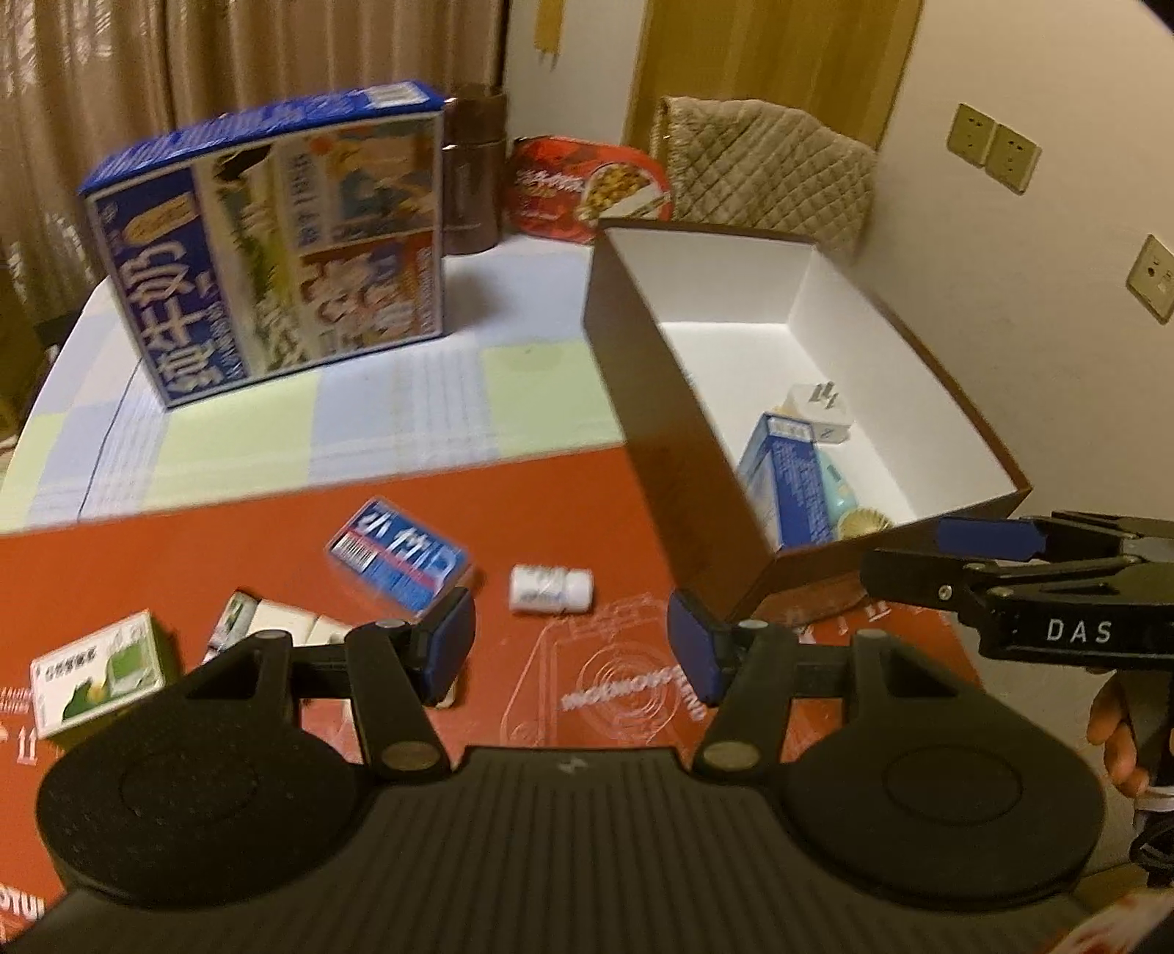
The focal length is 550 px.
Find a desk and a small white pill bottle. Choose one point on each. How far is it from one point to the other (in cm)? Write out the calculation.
Desk: at (353, 412), depth ≈ 41.9 cm
Small white pill bottle: at (551, 589), depth ≈ 31.4 cm
Gap in the image plane ≈ 20.2 cm
Depth gap = 41.9 − 31.4 = 10.5 cm
Distance = √(gap in the image plane² + depth gap²) = √(20.2² + 10.5²) = 22.8 cm
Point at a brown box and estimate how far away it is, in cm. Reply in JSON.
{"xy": [661, 434], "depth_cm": 35.2}
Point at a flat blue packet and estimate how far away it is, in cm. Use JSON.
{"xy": [400, 562], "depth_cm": 30.7}
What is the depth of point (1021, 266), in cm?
57.3
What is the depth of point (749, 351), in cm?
53.3
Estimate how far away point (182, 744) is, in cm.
5.2
